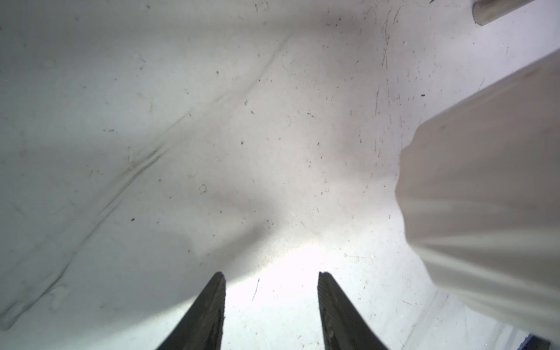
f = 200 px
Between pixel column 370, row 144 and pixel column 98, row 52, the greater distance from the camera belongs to pixel column 370, row 144.
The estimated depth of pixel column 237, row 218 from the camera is 11.8 cm.
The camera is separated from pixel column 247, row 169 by 11.9 cm.
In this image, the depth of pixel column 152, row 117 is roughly 10.1 cm.
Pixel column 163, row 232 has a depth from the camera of 10.4 cm.
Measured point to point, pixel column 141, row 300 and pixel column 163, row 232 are 3.4 cm apart.
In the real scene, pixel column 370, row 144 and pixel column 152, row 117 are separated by 14.8 cm, point to point.
